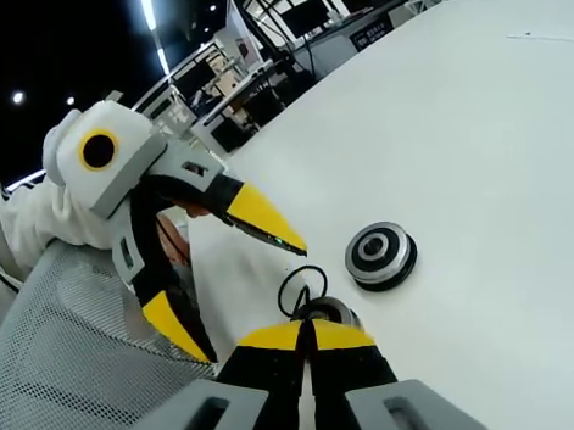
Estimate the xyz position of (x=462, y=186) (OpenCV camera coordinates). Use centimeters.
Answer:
(12.1, -1.8, 14.8)

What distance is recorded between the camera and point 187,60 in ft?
15.343

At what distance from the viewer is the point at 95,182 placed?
13.5 centimetres

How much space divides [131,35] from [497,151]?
466.5cm

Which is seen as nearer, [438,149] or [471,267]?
[471,267]

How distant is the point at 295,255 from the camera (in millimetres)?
216

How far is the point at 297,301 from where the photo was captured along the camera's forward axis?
7.02 inches

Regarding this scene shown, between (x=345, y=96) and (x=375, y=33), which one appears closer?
(x=345, y=96)

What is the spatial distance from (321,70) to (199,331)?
264.7 centimetres

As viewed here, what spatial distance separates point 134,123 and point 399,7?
8.028 ft

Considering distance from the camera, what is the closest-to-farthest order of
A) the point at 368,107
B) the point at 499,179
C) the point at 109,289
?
the point at 499,179
the point at 109,289
the point at 368,107

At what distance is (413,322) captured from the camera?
0.117 m

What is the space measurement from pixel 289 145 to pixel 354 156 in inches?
6.37

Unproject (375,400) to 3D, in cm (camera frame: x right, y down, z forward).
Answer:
(2.0, 4.5, 4.8)

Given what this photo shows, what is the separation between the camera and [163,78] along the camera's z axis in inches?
185.21

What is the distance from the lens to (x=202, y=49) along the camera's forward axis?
4.666 metres

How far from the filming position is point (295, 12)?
2062 millimetres

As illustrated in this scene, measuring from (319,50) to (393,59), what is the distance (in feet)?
6.662

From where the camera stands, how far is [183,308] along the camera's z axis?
13.3cm

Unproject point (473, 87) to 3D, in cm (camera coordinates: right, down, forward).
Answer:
(20.6, -13.9, 20.3)

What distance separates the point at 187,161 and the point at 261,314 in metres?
0.127

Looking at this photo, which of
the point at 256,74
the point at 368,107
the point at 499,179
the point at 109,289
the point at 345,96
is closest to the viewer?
the point at 499,179

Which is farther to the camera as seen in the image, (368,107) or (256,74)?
(256,74)
